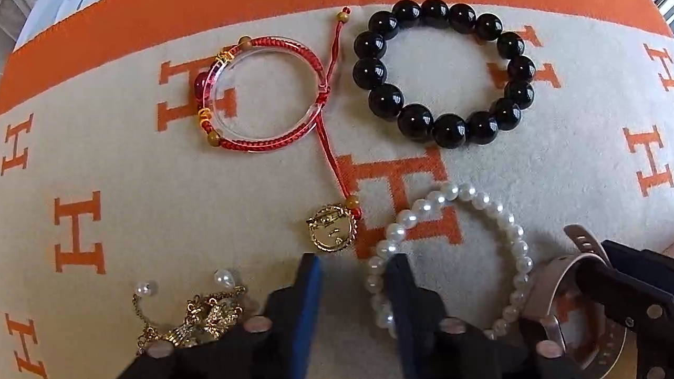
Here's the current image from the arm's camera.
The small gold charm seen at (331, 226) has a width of 2 cm.
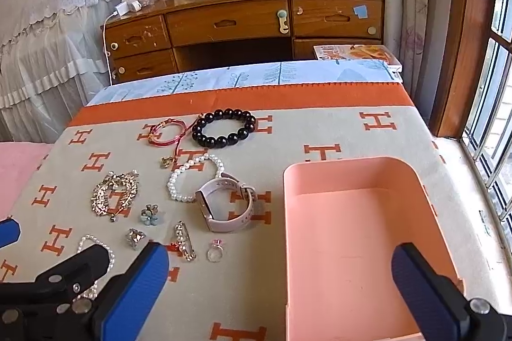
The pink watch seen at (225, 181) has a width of 6 cm.
